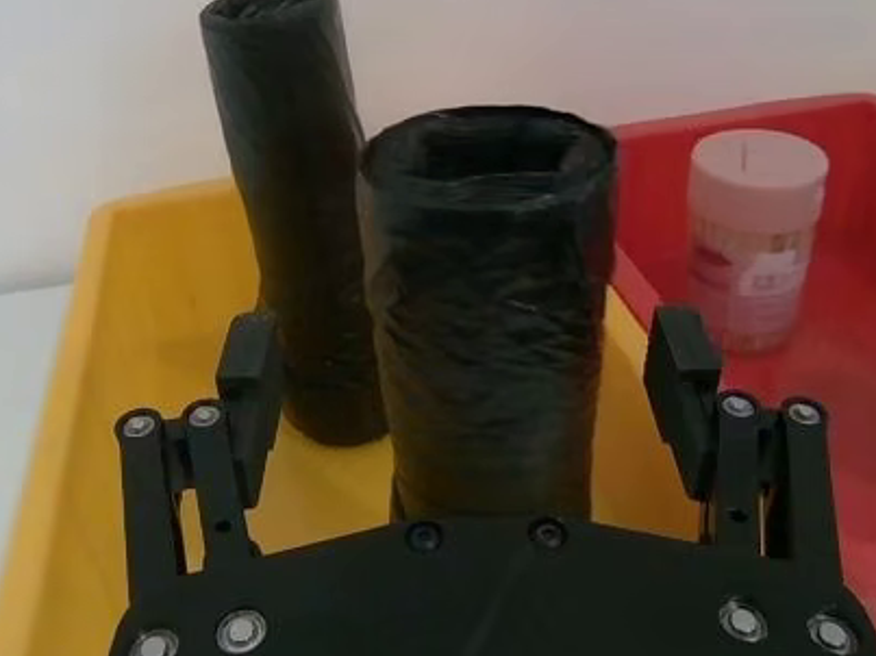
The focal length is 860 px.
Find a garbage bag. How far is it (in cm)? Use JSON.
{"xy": [485, 203], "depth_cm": 13.0}
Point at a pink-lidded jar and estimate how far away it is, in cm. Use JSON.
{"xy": [755, 192], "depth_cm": 30.9}
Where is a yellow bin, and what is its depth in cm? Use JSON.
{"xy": [166, 274], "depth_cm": 35.6}
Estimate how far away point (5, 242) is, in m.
0.41
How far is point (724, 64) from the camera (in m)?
0.46
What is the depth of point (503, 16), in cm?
41.9
